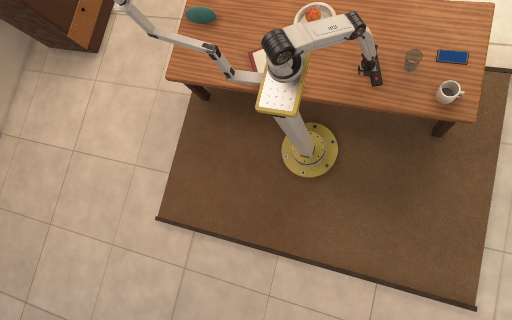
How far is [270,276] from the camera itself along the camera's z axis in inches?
84.86

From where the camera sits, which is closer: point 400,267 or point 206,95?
point 400,267

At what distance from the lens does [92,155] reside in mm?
2685

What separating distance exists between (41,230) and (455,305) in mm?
2888

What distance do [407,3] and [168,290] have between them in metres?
2.250

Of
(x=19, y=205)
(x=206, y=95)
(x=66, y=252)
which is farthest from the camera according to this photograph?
(x=19, y=205)

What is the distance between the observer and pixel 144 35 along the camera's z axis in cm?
276.9

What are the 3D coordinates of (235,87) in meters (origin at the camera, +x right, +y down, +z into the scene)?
(-0.117, -0.414, 1.954)

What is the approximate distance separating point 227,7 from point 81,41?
4.351 feet

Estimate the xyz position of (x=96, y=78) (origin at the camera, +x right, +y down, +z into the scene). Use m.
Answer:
(-1.312, -0.671, 2.817)

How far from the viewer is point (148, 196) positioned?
2488 mm

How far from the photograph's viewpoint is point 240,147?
235.1 centimetres

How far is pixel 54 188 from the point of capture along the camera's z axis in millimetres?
2722

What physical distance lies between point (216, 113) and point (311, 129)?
27.39 inches

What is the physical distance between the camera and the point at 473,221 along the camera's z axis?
190.4 centimetres

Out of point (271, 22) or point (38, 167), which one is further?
point (38, 167)

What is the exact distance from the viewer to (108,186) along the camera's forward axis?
8.508ft

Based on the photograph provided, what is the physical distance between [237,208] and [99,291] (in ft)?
3.890

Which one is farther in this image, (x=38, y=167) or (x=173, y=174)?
(x=38, y=167)

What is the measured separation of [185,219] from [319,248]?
0.923 meters

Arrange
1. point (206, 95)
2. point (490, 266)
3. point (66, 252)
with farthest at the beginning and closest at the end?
point (66, 252) > point (206, 95) > point (490, 266)

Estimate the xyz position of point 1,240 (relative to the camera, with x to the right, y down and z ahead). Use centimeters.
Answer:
(-205.5, 65.0, 276.5)

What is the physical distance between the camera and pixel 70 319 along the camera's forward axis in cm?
246.9
